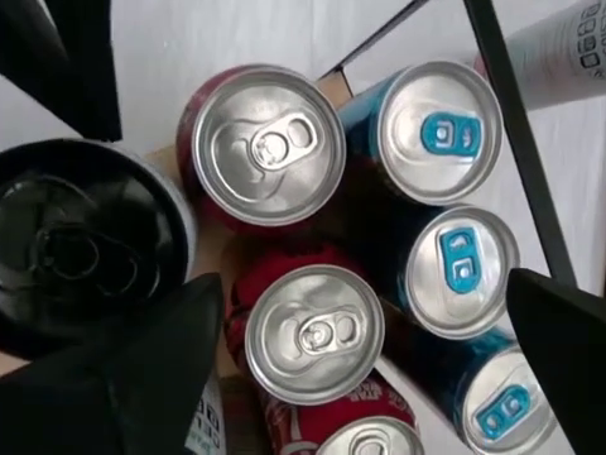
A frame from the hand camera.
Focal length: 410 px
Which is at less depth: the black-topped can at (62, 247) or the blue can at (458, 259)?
The black-topped can
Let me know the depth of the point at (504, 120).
0.154 meters
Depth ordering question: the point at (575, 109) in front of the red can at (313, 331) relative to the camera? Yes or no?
No
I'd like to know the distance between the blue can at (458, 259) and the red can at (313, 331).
0.061 meters
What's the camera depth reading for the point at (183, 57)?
0.290 meters
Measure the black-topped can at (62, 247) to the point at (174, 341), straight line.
0.044 meters
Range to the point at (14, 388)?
0.044 meters
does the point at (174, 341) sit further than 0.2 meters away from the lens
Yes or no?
No
